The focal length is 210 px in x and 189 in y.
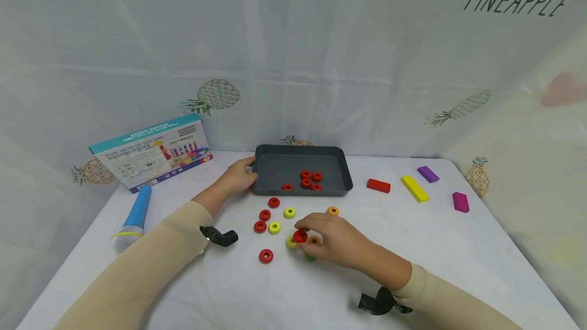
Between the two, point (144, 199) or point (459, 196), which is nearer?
point (144, 199)

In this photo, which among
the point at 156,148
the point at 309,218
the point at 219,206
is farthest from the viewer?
the point at 156,148

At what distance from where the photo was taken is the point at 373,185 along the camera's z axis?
0.60 metres

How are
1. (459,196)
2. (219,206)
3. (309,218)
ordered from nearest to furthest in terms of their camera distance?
(309,218), (219,206), (459,196)

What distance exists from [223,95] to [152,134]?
182 mm

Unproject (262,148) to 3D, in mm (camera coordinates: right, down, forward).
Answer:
(-97, -57, 667)

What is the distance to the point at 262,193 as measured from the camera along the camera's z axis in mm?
561

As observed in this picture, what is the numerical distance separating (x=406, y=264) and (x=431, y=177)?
0.40 m

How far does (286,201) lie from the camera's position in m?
0.54

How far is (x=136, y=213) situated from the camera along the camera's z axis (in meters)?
0.47

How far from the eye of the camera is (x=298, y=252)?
1.488ft

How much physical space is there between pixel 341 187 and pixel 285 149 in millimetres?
221

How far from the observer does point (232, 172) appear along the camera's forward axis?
1.547 ft

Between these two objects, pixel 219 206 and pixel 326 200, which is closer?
pixel 219 206

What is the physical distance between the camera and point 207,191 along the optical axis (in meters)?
0.43

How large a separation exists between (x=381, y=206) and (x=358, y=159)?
0.21 m

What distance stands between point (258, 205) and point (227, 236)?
14.4 centimetres

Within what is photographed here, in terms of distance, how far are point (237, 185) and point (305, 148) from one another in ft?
0.99

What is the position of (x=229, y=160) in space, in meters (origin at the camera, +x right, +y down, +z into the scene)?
(-0.195, -0.014, 0.639)

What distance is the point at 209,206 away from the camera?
1.333 ft

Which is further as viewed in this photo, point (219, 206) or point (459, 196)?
point (459, 196)

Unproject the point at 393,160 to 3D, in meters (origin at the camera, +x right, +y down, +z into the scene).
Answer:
(0.331, -0.016, 0.692)

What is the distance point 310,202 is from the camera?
54.7 cm
